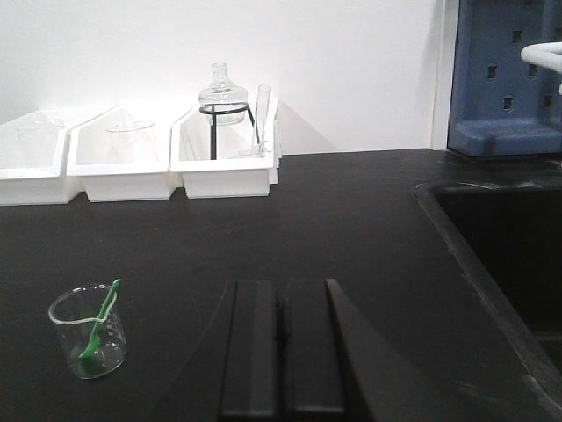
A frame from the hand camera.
(1) Say which is nearer to the lens: pixel (x=341, y=51) or pixel (x=226, y=174).
Solution: Pixel (x=226, y=174)
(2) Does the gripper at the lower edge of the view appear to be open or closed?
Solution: Closed or nearly closed
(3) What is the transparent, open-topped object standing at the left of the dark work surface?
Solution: A clear beaker
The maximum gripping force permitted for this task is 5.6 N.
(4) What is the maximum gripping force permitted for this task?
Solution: 5.6 N
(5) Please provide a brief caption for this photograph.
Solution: Laboratory bench with glassware and white bins
(6) I want to know how far the green spoon seen at (x=97, y=325) is from the camera. Answer in m.
Solution: 0.333 m
(7) Say whether pixel (x=190, y=98) is located less than 0.35 m from the camera that shot this.
Solution: No
